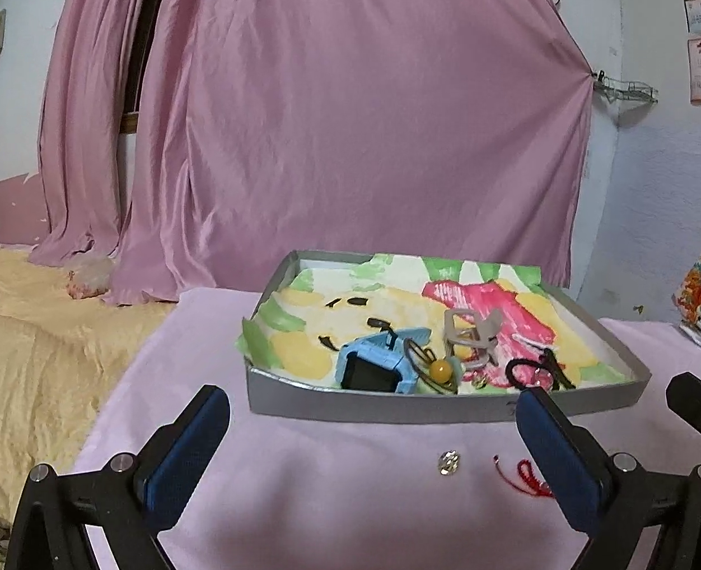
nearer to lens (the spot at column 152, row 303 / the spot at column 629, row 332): the spot at column 629, row 332
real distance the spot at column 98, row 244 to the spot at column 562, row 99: 190.5 cm
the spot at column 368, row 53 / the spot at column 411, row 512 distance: 112.9 cm
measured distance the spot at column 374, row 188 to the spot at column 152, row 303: 72.6 cm
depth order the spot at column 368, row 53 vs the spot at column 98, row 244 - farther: the spot at column 98, row 244
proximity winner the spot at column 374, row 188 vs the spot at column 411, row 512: the spot at column 411, row 512
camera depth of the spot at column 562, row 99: 94.4 cm
